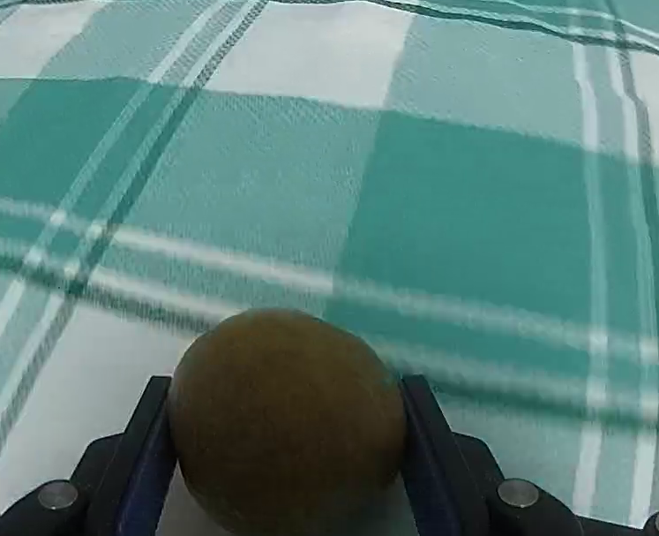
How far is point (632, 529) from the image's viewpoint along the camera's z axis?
7.1 cm

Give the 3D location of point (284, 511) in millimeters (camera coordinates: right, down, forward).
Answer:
(-7, 42, 87)

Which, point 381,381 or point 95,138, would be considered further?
point 95,138

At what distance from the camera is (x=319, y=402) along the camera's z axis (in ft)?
0.29

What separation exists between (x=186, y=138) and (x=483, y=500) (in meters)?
0.16

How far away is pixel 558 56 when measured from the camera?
205 mm

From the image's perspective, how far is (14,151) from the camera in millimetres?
195

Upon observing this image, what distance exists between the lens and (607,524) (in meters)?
0.07

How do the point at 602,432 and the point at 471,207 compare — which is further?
the point at 471,207

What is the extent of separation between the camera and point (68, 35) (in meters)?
0.24

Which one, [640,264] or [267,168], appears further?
[267,168]

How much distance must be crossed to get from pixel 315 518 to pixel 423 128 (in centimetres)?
13.7

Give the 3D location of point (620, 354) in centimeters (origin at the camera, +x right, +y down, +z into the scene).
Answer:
(8.0, 2.4, 13.3)

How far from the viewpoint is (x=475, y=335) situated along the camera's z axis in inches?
5.50

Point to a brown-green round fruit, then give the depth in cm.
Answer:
(288, 426), 8.7 cm

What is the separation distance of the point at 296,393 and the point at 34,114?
0.19m

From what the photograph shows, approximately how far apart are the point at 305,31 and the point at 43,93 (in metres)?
0.12

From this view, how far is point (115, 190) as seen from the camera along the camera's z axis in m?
0.18
